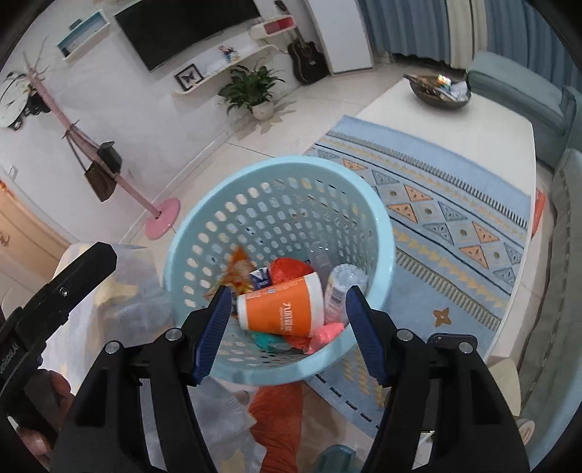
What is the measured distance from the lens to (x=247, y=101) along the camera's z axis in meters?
1.506

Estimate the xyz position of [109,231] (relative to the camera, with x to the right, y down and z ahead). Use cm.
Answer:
(-145.6, -4.1, 136.6)

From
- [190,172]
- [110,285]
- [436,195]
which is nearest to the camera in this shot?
[110,285]

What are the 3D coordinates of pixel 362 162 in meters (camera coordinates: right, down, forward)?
(0.202, -0.209, 0.585)

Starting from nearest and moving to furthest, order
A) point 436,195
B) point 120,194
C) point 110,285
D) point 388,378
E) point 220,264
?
1. point 388,378
2. point 110,285
3. point 220,264
4. point 436,195
5. point 120,194

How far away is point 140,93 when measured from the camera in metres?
1.067

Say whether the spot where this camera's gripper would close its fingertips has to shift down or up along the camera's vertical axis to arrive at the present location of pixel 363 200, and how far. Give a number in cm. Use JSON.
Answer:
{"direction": "up", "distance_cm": 7.2}

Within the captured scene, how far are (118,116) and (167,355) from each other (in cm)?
174.5

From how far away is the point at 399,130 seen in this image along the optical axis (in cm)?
60.0

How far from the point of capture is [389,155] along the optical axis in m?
0.564

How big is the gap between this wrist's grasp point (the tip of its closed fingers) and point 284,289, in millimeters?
172

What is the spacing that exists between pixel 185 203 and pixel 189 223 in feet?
4.407

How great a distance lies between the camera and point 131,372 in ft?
0.183

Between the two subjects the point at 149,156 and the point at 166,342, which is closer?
the point at 166,342

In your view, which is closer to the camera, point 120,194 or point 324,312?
point 324,312

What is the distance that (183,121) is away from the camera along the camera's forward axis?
4.681ft

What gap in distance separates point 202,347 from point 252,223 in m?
0.293

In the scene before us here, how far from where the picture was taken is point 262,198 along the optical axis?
13.02 inches

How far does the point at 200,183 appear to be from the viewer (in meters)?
1.533

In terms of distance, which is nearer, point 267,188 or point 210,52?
point 267,188

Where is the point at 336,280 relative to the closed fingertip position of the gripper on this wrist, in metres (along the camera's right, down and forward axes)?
(0.054, 0.017, 0.137)

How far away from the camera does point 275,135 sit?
152.9 cm

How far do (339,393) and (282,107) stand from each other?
2038 millimetres

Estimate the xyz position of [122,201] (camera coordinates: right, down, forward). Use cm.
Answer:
(-129.4, -26.5, 135.0)

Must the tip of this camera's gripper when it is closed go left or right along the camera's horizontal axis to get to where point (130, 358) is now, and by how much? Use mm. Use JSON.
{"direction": "left", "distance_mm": 63}

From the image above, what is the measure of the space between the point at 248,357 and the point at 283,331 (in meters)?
0.078

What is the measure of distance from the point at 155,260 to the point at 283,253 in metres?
1.240
